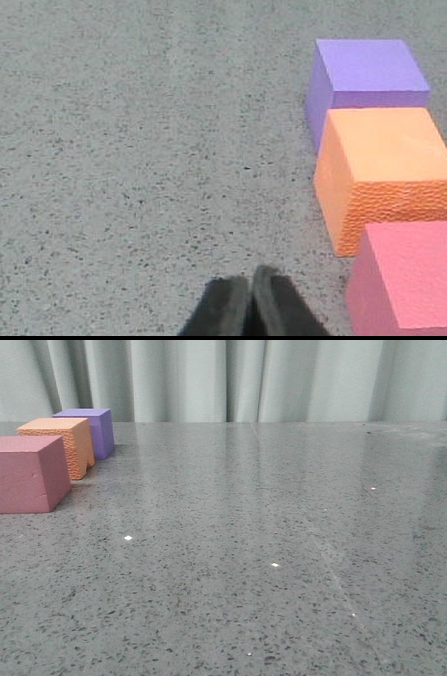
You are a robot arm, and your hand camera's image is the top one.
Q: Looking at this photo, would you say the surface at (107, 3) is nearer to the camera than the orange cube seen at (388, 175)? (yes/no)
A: No
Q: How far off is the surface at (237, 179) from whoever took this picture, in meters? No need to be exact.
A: 0.40 meters
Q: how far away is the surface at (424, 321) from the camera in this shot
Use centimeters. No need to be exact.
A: 25 centimeters
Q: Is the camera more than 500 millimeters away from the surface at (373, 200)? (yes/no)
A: No
